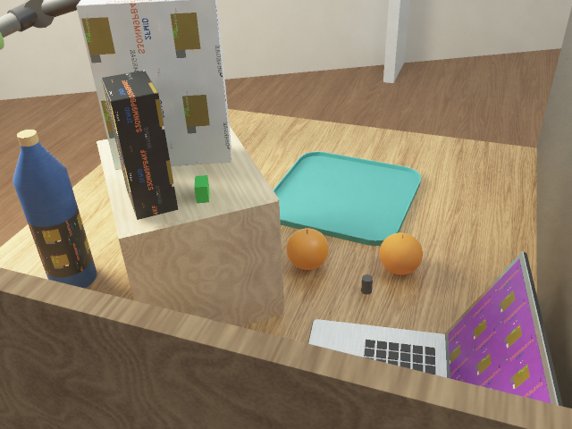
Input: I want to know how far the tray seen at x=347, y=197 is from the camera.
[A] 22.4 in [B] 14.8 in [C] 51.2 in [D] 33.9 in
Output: C
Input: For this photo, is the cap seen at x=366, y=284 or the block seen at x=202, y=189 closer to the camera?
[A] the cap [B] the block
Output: B
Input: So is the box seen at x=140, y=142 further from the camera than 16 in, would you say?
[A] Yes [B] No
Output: A
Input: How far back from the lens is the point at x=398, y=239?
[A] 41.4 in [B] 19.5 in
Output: A
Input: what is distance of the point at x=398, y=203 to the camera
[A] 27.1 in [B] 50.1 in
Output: B
